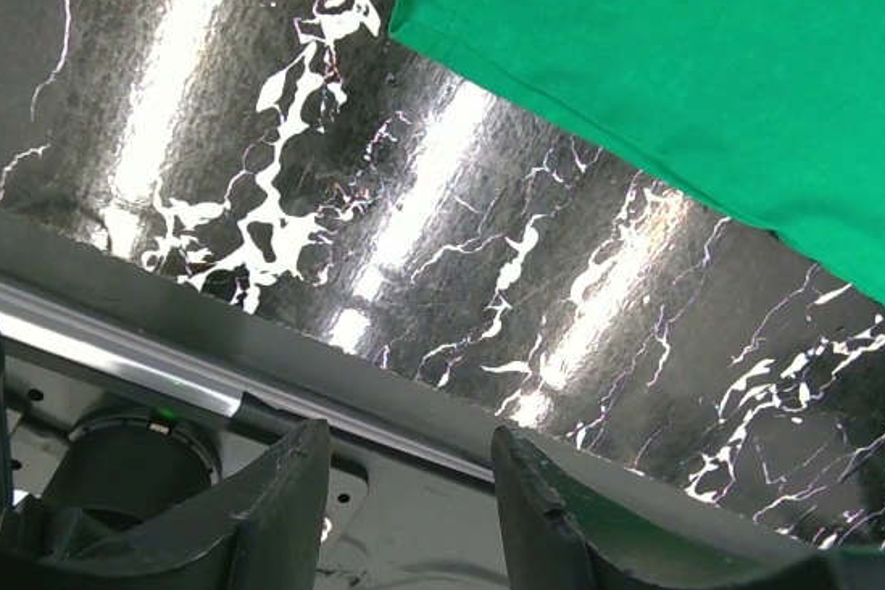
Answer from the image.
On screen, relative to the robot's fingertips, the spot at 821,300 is higher.
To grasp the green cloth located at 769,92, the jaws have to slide right.
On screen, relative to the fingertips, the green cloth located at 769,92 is higher.
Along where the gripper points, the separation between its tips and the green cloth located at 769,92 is 15.0 centimetres.
